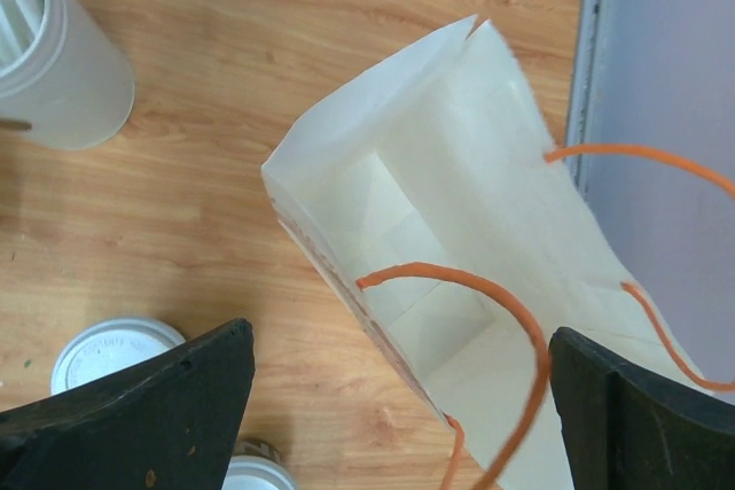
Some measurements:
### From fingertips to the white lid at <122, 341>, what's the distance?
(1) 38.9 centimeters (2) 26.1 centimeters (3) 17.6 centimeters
2

